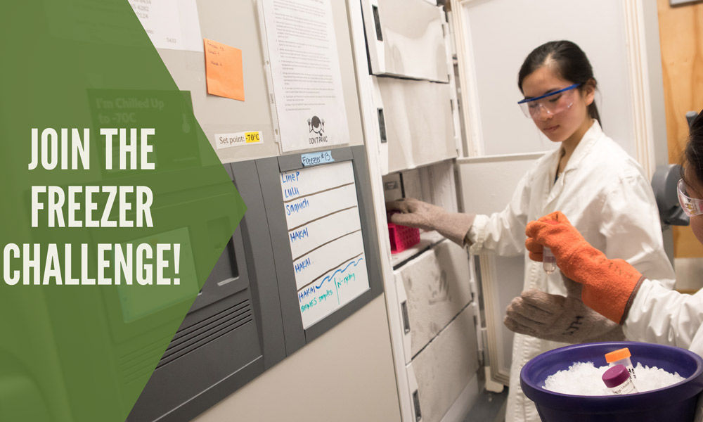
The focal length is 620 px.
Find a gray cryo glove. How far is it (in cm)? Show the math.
Location: (560, 318)
Endpoints: (507, 308), (621, 329)
Apparent size = √((621 − 507)² + (329 − 308)²) = 116 px
True size ≈ 21.9 cm
Depth = focal length × true size / apparent size = 620 × 21.9 / 116 = 117.1 cm
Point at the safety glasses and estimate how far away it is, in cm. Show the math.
Location: (548, 103)
Endpoints: (522, 111), (580, 85)
Apparent size = √((580 − 522)² + (111 − 85)²) = 64 px
True size ≈ 13.0 cm
Depth = focal length × true size / apparent size = 620 × 13.0 / 64 = 125.9 cm
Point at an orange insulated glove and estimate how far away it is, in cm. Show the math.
Location: (585, 266)
Endpoints: (529, 222), (630, 304)
Apparent size = √((630 − 529)² + (304 − 222)²) = 130 px
True size ≈ 21.6 cm
Depth = focal length × true size / apparent size = 620 × 21.6 / 130 = 103.0 cm
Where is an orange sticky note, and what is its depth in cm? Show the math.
Location: (223, 70)
Endpoints: (214, 41), (234, 99)
Apparent size = √((234 − 214)² + (99 − 41)²) = 61 px
True size ≈ 9.0 cm
Depth = focal length × true size / apparent size = 620 × 9.0 / 61 = 91.5 cm
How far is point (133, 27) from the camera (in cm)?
80.5
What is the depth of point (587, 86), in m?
1.310
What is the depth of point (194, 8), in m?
0.871
